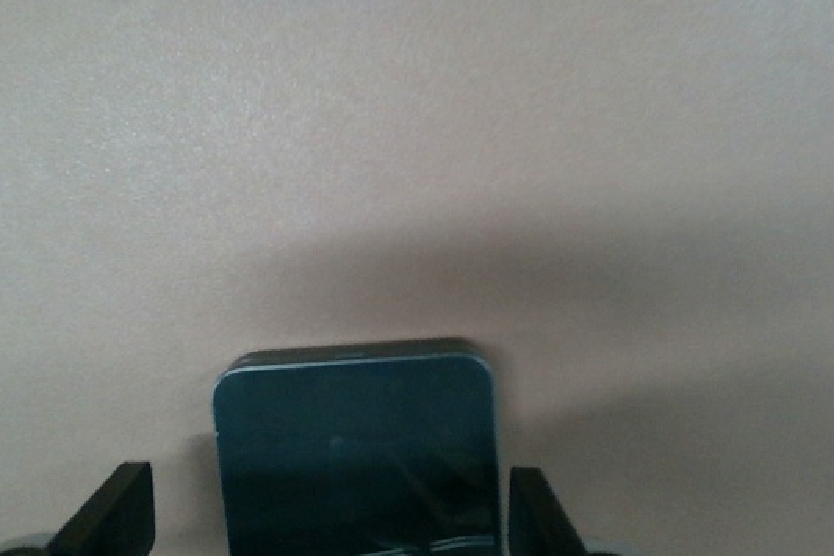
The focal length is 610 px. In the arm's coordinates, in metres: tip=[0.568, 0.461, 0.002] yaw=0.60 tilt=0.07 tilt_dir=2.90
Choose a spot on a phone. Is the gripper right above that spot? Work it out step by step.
Phone: at (360, 447)
Spot straight below the gripper: (336, 481)
Gap right in the image ~ 0.007 m
Gap up in the image ~ 0.012 m
Image right, in the arm's axes = (cos(yaw), sin(yaw)) = (cos(0.60), sin(0.60)) = (0.825, 0.565)
Image up, in the arm's axes = (-sin(yaw), cos(yaw)) = (-0.565, 0.825)
Move = gap right * image right + gap up * image up = 0.007 * (0.825, 0.565) + 0.012 * (-0.565, 0.825) = (-0.001, 0.014) m
Goal = tip + move = (0.568, 0.461) + (-0.001, 0.014) = (0.567, 0.475) m
Length of the move = sqrt((-0.001)**2 + 0.014**2) = 0.014 m
Lined up (within 0.02 m)? 0.014 < 0.02, so yes
